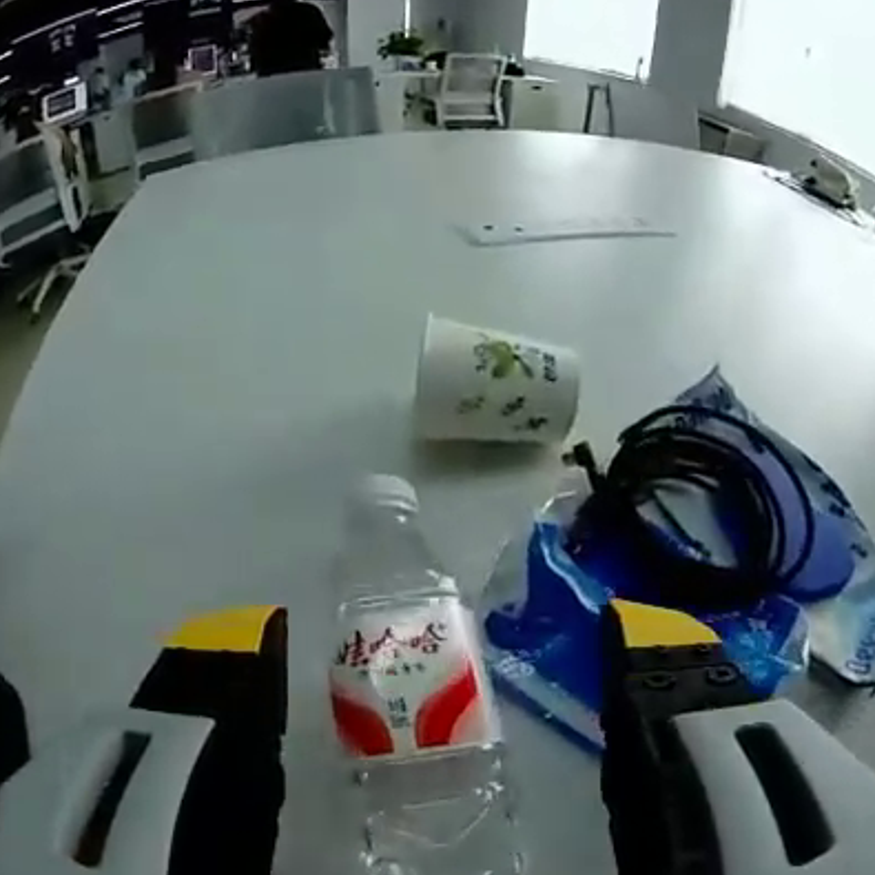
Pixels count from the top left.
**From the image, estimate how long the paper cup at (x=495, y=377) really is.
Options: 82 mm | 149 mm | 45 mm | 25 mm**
82 mm

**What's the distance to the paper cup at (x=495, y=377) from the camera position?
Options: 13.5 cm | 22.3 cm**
22.3 cm

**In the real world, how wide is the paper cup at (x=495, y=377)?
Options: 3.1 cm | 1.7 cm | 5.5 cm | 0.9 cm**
5.5 cm

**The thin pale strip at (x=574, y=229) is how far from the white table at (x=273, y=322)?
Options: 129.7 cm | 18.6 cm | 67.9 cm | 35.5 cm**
35.5 cm

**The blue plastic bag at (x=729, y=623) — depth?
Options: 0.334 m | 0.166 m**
0.166 m

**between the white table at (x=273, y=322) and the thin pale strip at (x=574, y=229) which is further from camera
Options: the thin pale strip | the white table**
the thin pale strip

